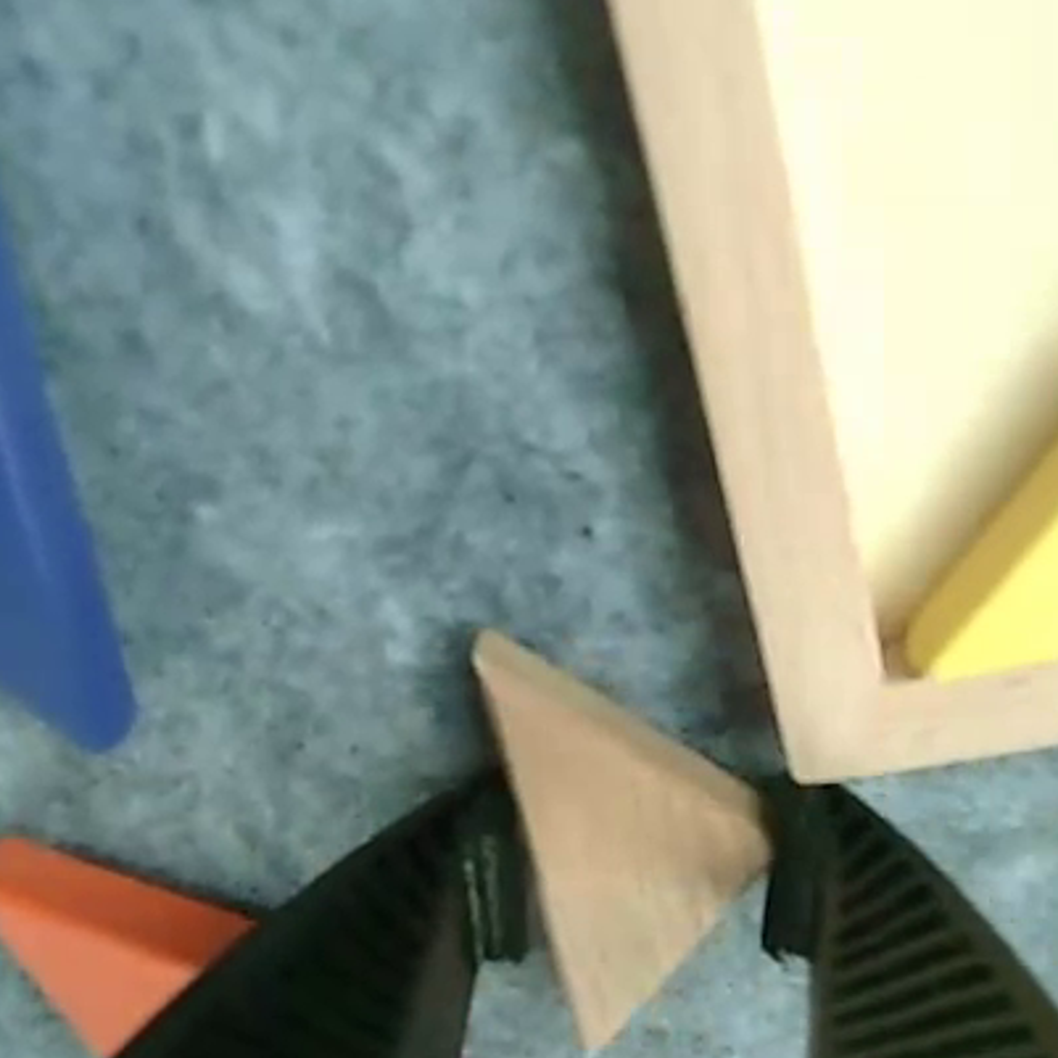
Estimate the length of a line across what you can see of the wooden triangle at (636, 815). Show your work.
Actual span: about 2.1 cm
Opposite edges: (529, 844), (746, 786)
Span in the image = sqrt((746 - 529)^2 + (844 - 786)^2) = 225 px
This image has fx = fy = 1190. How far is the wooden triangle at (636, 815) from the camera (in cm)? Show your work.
Depth = focal length * actual span / span in the image = 1190 * 2.1 / 225 = 11.1 cm
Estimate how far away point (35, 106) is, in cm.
9.3
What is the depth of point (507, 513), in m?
0.107
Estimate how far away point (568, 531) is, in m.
0.107
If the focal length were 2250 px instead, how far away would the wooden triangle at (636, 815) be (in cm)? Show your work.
Depth = focal length * actual span / span in the image = 2250 * 2.1 / 225 = 21.0 cm
